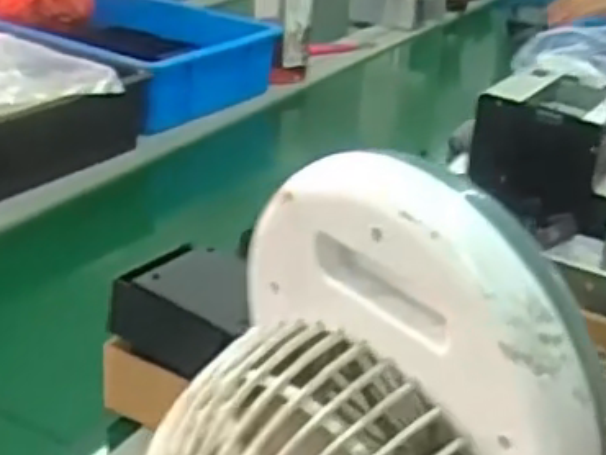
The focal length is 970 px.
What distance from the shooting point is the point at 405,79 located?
1.846 meters

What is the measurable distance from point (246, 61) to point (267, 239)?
0.918 meters

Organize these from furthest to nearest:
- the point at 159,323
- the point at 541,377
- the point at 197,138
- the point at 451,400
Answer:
the point at 197,138 → the point at 159,323 → the point at 451,400 → the point at 541,377

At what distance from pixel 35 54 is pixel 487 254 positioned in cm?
84.4

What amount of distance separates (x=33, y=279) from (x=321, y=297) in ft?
2.224

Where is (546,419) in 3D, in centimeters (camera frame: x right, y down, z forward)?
(7.9, 6.3, 31.7)

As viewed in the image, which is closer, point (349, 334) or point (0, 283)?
point (349, 334)

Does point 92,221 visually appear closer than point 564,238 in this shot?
No

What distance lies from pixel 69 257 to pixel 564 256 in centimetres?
51.9

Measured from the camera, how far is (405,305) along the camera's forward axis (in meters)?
0.367

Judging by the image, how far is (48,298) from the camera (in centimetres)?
103.0

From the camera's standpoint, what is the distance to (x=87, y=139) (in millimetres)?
1051

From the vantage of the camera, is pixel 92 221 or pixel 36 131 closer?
pixel 36 131

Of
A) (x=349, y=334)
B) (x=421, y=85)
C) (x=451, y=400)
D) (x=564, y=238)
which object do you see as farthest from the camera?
(x=421, y=85)

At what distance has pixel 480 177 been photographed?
0.932 meters

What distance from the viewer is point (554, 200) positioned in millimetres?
885

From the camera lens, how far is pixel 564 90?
101.2 cm

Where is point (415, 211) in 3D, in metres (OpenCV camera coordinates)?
(0.038, -0.005, 0.332)

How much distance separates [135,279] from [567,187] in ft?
1.440

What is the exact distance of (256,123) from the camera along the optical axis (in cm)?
135.6

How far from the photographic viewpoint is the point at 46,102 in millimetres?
971

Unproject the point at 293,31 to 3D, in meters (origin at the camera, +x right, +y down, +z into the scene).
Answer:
(-0.013, -0.280, 1.386)

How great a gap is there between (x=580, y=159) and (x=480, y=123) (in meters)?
0.107
